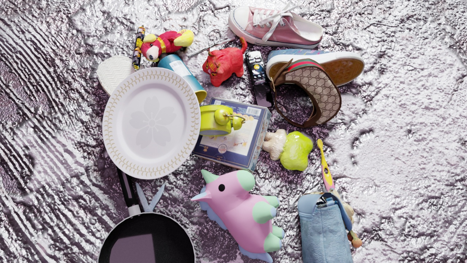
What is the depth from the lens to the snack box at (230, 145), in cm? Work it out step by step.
Edge pixels: (242, 102), (222, 164)
Physical size across the view ≈ 14.7 cm
Size in pixels = sqrt((242 - 222)^2 + (164 - 102)^2) = 65 px
Focal length ≈ 330 px
Distance = focal length * physical size / size in pixels = 330 * 14.7 / 65 = 74.6 cm
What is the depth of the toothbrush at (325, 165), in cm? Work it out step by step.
Edge pixels: (317, 140), (330, 188)
Physical size across the view ≈ 11.6 cm
Size in pixels = sqrt((330 - 317)^2 + (188 - 140)^2) = 50 px
Distance = focal length * physical size / size in pixels = 330 * 11.6 / 50 = 76.6 cm
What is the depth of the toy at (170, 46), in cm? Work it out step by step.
Edge pixels: (142, 54), (190, 30)
Physical size across the view ≈ 13.1 cm
Size in pixels = sqrt((190 - 142)^2 + (54 - 30)^2) = 54 px
Distance = focal length * physical size / size in pixels = 330 * 13.1 / 54 = 80.1 cm
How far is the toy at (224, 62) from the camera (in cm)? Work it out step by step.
Edge pixels: (202, 65), (246, 48)
Physical size across the view ≈ 11.3 cm
Size in pixels = sqrt((246 - 202)^2 + (65 - 48)^2) = 47 px
Distance = focal length * physical size / size in pixels = 330 * 11.3 / 47 = 79.3 cm
